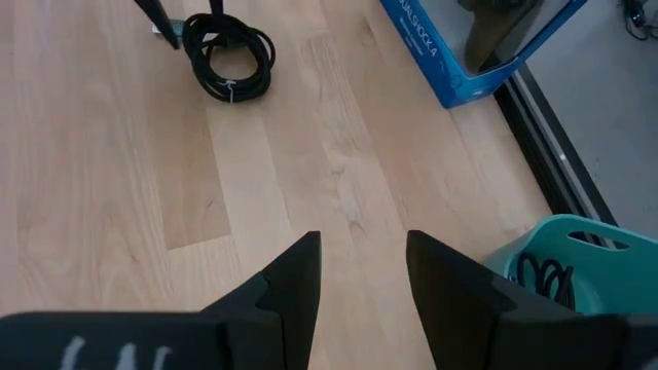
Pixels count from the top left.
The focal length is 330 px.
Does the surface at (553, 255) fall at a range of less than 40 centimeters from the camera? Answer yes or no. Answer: Yes.
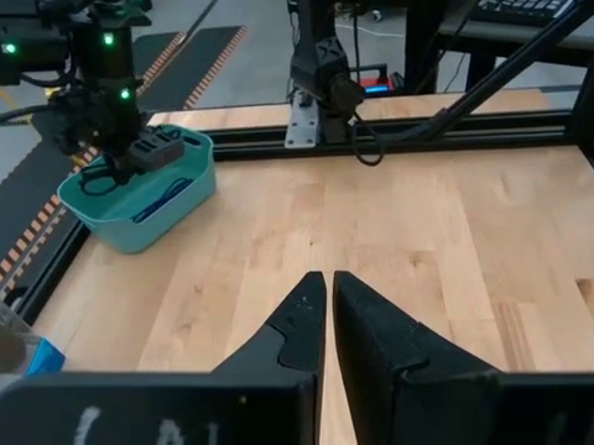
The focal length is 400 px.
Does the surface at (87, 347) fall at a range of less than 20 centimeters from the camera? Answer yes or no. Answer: No.
